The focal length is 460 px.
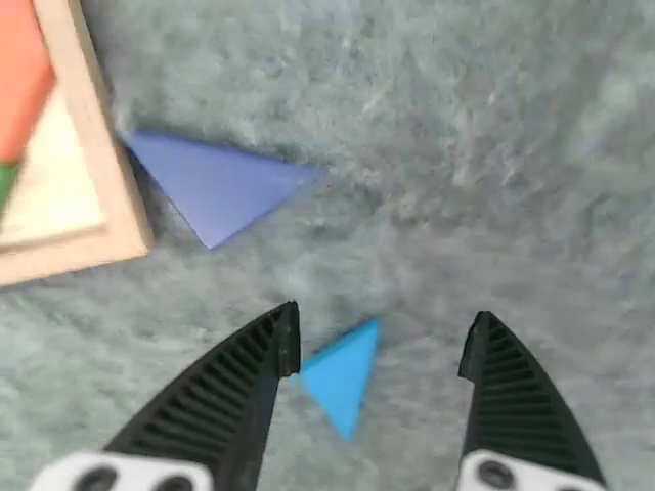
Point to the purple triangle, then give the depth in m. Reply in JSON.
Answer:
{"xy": [212, 185], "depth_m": 0.150}

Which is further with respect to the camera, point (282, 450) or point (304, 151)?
point (282, 450)

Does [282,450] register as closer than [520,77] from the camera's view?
No

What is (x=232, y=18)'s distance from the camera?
145 millimetres

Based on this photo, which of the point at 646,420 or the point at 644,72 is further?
the point at 646,420

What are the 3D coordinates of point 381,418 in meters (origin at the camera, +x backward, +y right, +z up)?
(-0.177, 0.022, -0.068)

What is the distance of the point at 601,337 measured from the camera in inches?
6.60

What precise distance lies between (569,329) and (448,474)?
7.2 cm

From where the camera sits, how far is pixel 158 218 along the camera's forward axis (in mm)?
161

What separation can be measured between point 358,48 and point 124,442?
0.124 metres

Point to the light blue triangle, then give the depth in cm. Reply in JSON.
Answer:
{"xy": [343, 373], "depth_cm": 16.6}

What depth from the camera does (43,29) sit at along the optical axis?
14.2 centimetres

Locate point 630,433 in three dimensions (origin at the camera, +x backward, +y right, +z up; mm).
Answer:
(-179, 119, -75)

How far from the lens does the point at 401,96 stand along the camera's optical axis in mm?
149

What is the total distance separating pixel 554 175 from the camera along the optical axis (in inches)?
6.06

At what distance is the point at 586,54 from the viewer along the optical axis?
14.4 cm

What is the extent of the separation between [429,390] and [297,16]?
0.137 meters

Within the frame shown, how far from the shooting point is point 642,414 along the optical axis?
0.578 ft

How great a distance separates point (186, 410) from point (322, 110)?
0.327ft
